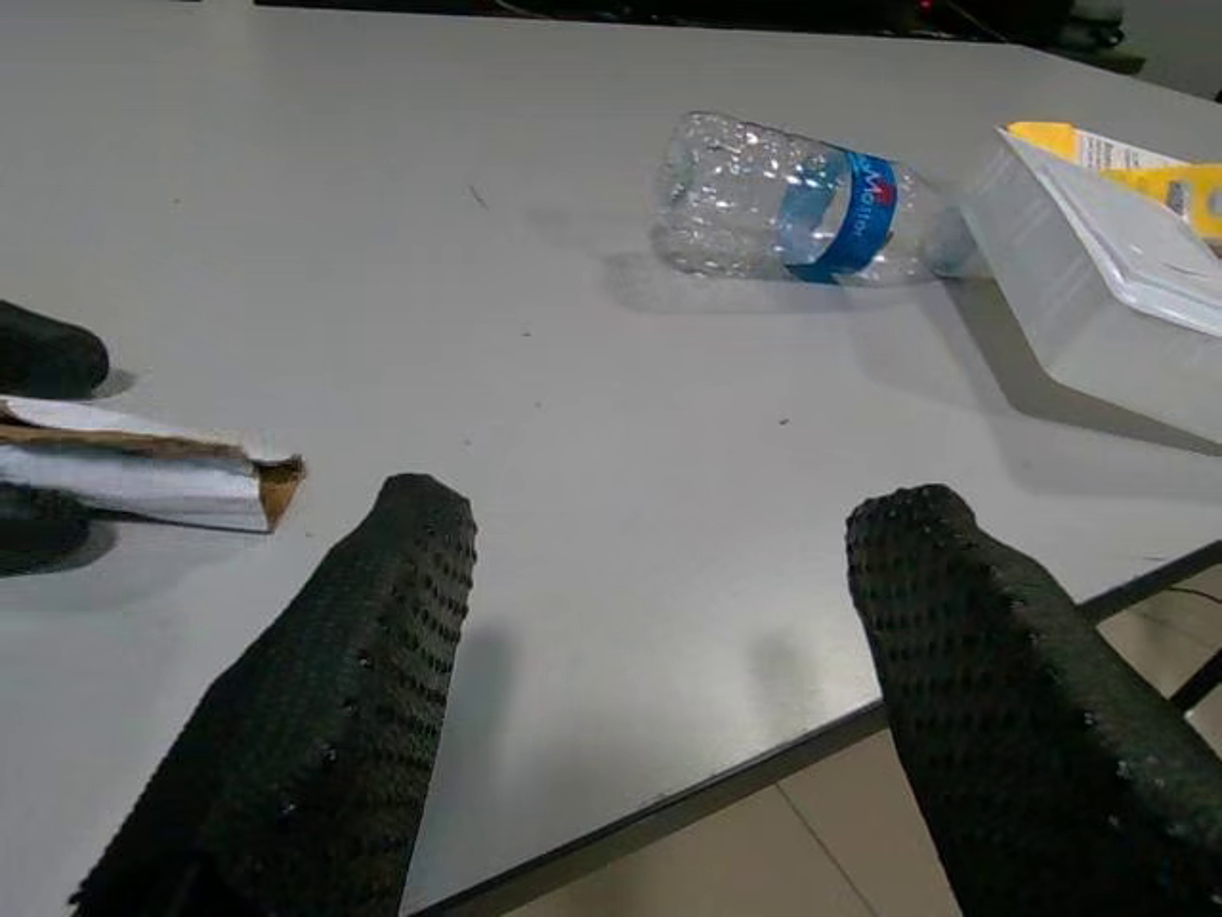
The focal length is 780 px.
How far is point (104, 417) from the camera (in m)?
0.17
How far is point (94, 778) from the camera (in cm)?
12.6
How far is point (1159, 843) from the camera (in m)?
0.05
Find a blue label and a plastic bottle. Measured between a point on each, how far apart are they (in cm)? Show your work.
Blue label: pixel (863, 234), depth ≈ 30.8 cm
Plastic bottle: pixel (757, 201), depth ≈ 30.1 cm
Gap across the image ≈ 4.5 cm
Depth gap = 30.8 − 30.1 = 0.7 cm
Total distance = √(gap across the image² + depth gap²) = √(4.5² + 0.7²) = 4.6 cm
